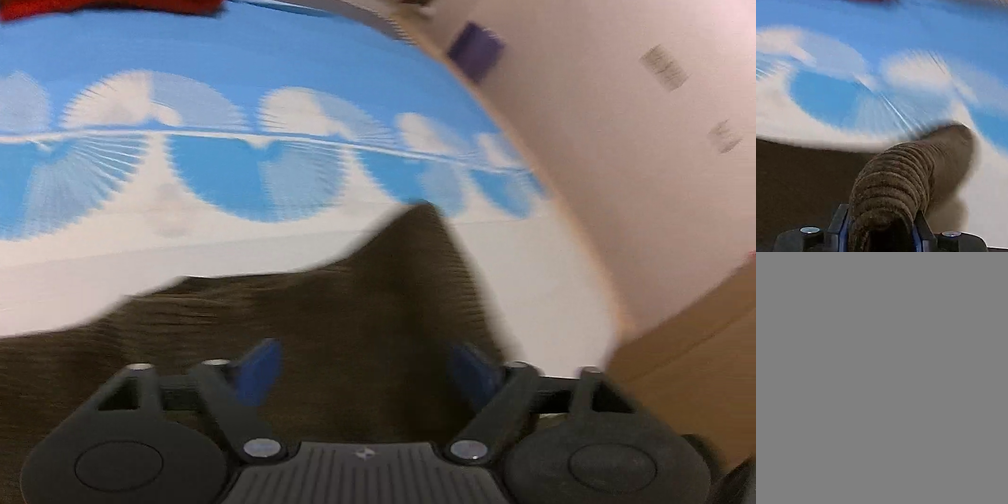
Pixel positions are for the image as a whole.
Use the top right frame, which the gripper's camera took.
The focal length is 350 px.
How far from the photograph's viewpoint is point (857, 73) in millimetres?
607

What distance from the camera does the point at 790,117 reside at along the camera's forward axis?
0.475 meters

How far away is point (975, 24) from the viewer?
0.981m

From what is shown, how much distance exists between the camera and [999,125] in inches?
21.91

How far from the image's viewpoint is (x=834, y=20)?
2.615 ft

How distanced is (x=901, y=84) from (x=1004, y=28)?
588 mm

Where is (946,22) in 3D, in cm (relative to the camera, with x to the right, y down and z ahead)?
(17.6, -28.3, 93.1)

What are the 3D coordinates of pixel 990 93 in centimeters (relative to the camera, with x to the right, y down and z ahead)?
(20.3, -6.0, 64.0)

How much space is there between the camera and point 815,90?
0.541m

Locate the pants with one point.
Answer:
(895,179)

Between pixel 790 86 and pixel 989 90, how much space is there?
366 mm

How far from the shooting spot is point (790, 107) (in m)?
0.494

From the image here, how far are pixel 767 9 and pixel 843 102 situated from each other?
42.0 cm

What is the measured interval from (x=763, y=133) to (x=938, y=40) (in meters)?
0.514

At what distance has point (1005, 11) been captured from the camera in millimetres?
1191
